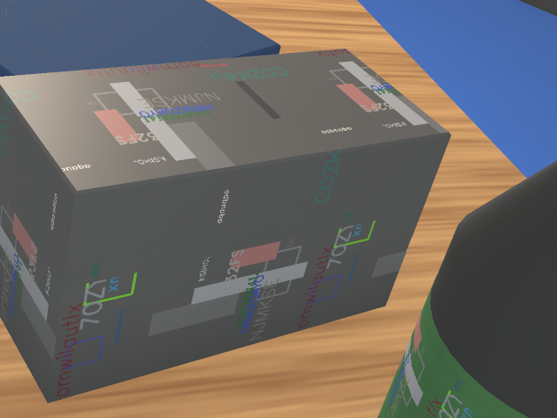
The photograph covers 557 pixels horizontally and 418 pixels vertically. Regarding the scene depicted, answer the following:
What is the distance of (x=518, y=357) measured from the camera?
18.5 cm

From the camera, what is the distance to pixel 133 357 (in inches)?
11.48

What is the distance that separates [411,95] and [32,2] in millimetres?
215

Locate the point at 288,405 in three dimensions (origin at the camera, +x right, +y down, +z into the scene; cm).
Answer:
(0.3, 6.3, 30.5)

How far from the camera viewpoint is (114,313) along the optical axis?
275mm

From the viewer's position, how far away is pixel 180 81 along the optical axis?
301 millimetres

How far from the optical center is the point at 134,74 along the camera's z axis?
297 millimetres

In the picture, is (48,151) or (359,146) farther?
(359,146)

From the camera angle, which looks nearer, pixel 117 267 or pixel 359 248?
pixel 117 267

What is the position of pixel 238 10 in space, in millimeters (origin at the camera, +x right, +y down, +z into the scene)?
(-24, -116, 554)

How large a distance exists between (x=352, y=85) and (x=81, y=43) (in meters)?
0.11

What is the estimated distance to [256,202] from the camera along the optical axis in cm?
28.0

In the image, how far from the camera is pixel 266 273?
11.96 inches

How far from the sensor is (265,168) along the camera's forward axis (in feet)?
0.90

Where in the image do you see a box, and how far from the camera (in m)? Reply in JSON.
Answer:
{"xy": [200, 207], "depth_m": 0.268}

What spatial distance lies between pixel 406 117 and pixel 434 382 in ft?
0.43

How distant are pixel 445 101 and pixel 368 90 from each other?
0.660 ft

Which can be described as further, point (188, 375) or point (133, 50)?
point (133, 50)
